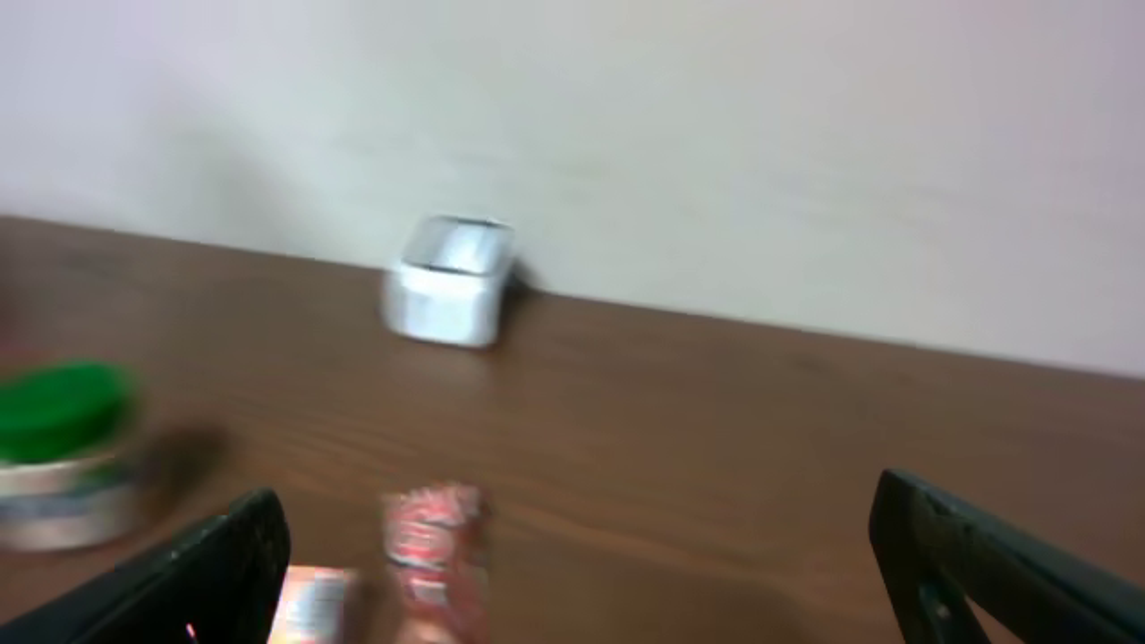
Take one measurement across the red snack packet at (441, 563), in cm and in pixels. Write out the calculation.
True size: about 4.8 cm
Edge pixels: (391, 565), (484, 562)
Size in the image = sqrt((484 - 391)^2 + (565 - 562)^2) = 93 px
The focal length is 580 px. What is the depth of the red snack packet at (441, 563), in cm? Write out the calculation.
Depth = focal length * true size / size in the image = 580 * 4.8 / 93 = 29.9 cm
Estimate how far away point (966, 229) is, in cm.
51.3
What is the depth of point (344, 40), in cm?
59.1
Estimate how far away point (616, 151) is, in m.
0.562
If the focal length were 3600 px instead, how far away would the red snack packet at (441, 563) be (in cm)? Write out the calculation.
Depth = focal length * true size / size in the image = 3600 * 4.8 / 93 = 185.8 cm
